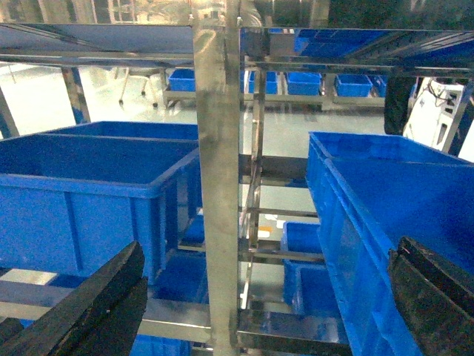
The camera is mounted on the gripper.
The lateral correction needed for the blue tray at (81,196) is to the left.
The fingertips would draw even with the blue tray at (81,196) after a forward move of 11.4 in.
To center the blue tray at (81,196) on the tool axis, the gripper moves 9.5 in left and 6.4 in down.
